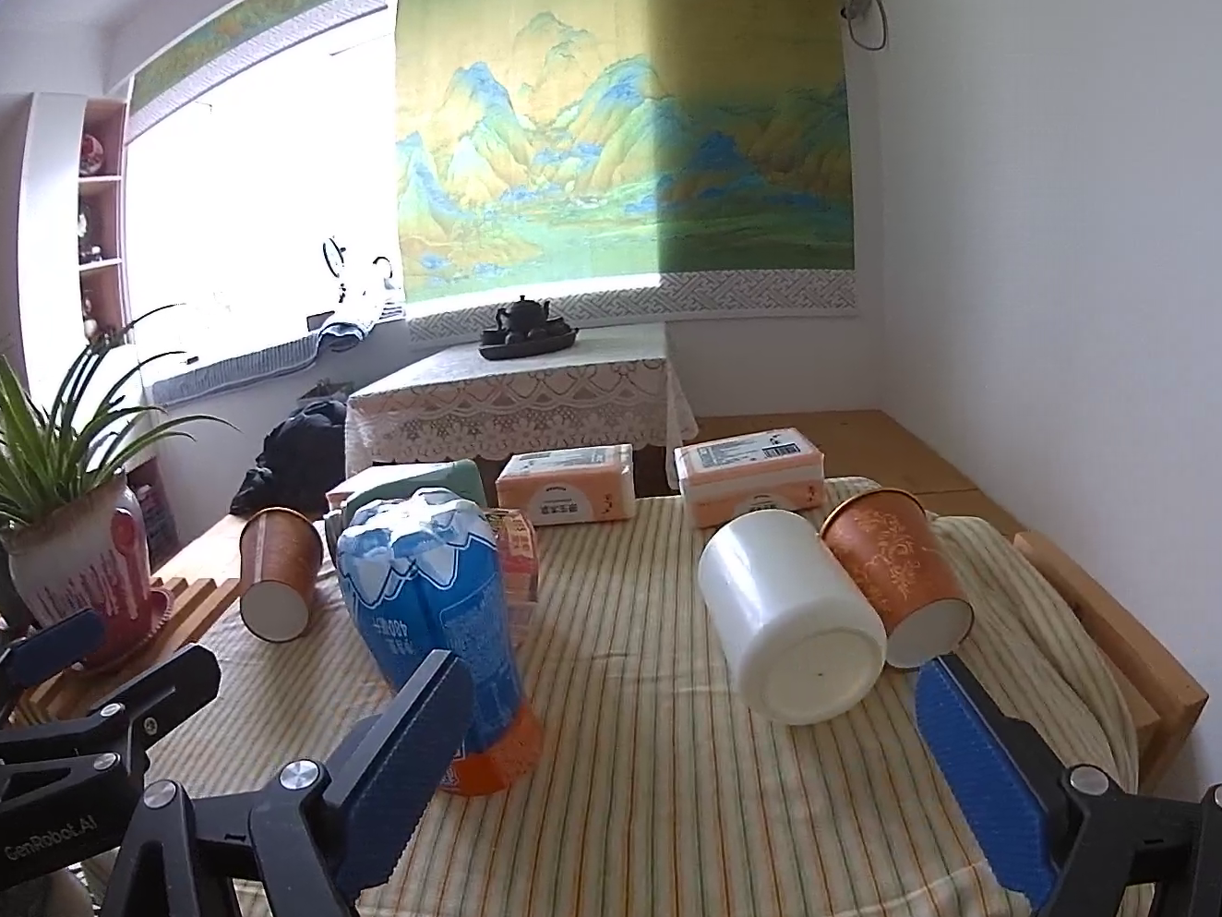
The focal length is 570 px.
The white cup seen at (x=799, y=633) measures 68 mm across.
